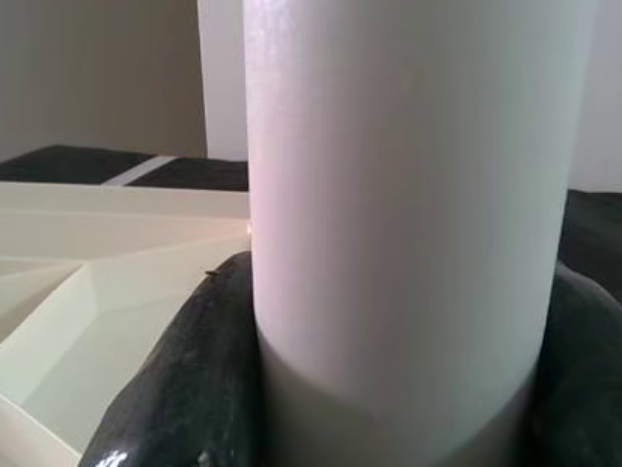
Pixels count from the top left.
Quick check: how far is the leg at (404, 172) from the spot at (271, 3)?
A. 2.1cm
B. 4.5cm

A. 2.1cm

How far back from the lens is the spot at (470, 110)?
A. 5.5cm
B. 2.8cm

A. 5.5cm

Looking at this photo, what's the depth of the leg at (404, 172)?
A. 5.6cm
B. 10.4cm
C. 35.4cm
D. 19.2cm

A. 5.6cm

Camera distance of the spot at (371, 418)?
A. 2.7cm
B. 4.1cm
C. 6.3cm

C. 6.3cm

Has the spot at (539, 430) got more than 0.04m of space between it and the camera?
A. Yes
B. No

A. Yes

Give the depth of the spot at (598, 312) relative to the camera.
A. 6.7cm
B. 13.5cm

A. 6.7cm

